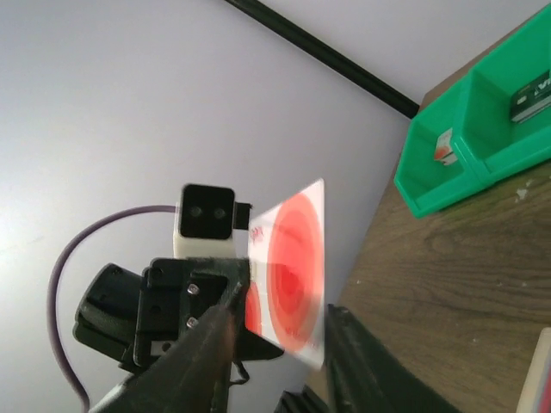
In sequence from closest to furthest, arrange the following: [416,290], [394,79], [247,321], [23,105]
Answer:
[247,321] → [416,290] → [23,105] → [394,79]

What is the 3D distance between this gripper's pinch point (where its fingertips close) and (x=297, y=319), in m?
0.02

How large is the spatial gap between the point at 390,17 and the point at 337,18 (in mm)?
119

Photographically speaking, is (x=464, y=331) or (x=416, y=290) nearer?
(x=464, y=331)

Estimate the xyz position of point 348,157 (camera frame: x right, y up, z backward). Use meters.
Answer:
(0.179, 0.119, -0.807)

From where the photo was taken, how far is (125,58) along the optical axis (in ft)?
2.37

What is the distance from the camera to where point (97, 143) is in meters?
0.68

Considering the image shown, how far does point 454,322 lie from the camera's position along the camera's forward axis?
37.5 cm

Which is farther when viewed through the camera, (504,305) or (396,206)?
(396,206)

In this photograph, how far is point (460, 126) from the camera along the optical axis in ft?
1.36

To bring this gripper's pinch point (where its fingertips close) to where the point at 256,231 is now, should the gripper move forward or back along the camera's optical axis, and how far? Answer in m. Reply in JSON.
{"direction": "forward", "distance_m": 0.073}

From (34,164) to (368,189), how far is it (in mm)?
707

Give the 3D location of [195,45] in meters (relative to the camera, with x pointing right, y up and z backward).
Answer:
(-0.179, 0.371, -0.767)

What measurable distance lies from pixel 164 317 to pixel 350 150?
2.212 ft

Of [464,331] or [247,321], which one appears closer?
[247,321]

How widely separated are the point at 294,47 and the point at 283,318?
828 mm

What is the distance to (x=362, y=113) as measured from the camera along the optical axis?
33.06 inches

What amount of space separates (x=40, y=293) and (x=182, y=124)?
0.42 meters

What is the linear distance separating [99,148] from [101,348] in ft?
1.64

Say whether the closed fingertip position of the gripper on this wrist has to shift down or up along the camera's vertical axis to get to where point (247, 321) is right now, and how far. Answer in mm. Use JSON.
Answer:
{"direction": "down", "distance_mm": 22}

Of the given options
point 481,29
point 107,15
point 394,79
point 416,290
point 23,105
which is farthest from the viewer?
point 394,79

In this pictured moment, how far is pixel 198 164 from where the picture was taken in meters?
0.72

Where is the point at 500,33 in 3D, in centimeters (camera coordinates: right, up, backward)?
(41.6, 31.7, -60.9)

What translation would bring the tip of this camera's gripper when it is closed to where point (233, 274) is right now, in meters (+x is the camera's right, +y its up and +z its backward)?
(-0.023, -0.001, -0.081)

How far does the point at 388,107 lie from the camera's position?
2.820ft

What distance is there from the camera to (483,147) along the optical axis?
1.340 feet

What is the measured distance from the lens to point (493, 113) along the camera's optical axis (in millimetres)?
443
